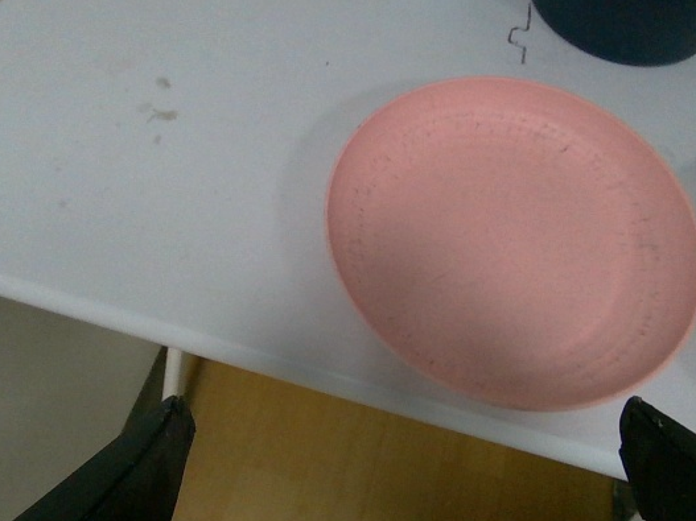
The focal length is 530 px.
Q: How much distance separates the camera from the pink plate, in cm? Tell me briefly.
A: Roughly 33.7 centimetres from the viewpoint.
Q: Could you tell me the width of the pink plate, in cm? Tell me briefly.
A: Just about 22.1 centimetres.
